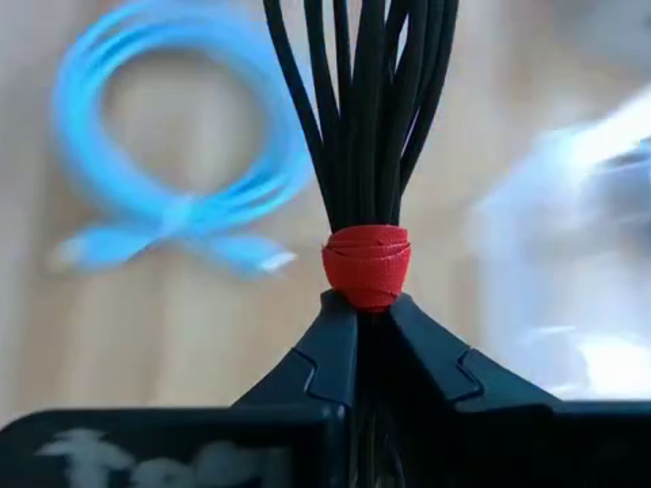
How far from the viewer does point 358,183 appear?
9.9cm

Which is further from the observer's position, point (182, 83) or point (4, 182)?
point (182, 83)

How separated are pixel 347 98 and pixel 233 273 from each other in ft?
0.58

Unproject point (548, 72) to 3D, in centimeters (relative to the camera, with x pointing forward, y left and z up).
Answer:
(37.1, -19.0, 14.6)

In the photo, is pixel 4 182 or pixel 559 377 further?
pixel 559 377

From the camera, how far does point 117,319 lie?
0.23 meters

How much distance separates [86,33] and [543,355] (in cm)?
34.6

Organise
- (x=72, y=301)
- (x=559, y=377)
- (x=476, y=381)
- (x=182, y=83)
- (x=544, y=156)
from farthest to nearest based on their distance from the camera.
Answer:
1. (x=544, y=156)
2. (x=559, y=377)
3. (x=182, y=83)
4. (x=72, y=301)
5. (x=476, y=381)

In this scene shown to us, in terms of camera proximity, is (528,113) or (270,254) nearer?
(270,254)

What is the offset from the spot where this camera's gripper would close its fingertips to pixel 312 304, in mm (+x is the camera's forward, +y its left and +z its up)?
(157, 20, -18)

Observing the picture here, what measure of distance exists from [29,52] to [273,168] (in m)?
0.15

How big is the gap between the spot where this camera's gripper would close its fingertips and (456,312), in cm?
19.9

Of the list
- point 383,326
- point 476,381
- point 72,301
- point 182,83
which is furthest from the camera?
point 182,83

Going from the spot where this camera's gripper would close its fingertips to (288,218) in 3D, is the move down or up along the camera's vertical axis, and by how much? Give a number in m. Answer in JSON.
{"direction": "up", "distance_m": 0.033}

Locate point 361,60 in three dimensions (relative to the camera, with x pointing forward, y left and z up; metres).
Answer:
(0.094, -0.008, 0.039)

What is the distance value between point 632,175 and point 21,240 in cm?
44.2

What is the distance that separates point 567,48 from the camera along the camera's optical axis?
38.5cm

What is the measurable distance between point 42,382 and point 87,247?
2.75 inches

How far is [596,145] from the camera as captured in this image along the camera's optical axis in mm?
366

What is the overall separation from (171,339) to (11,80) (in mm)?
170

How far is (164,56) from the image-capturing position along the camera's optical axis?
0.27m

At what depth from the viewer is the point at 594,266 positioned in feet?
1.09

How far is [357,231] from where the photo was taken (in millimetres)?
97

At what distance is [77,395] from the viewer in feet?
0.73

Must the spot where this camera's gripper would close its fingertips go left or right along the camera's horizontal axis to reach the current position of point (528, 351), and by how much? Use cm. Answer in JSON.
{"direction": "right", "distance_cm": 12.6}

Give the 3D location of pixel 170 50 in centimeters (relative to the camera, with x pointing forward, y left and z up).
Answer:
(27.6, 9.6, 12.0)

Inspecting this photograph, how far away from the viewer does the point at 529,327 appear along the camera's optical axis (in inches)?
11.99
